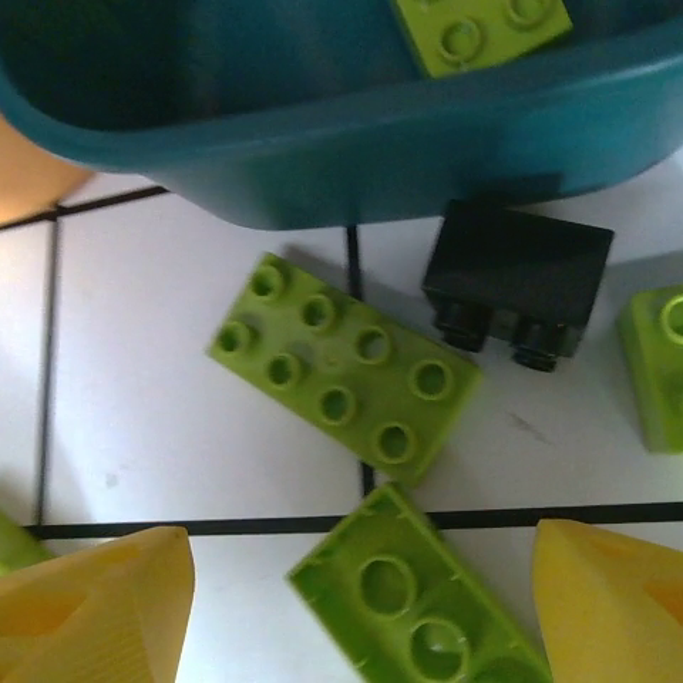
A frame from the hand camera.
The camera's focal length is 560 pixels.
Sliding the long green brick @ column 377, row 384 straight sideways in the image until it meets the small black cube @ column 512, row 276, which direction would it travel: left or right?

right

Making a two-panel strip of the long green brick @ column 377, row 384 and the small black cube @ column 512, row 276 arranged as they are in the photo, which panel goes on the right, the long green brick @ column 377, row 384 or the small black cube @ column 512, row 276?

the small black cube

